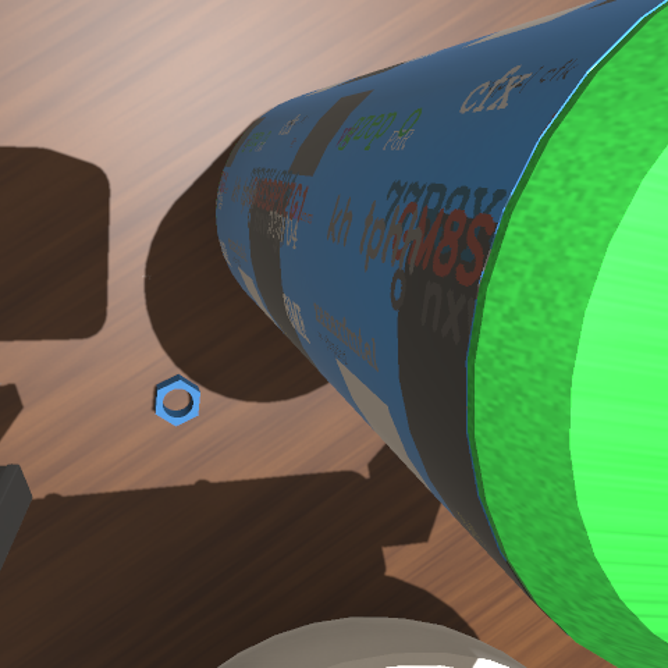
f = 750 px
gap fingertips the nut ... 4 inches
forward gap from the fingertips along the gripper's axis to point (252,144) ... 3 inches
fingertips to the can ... 2 inches
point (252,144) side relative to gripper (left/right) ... left
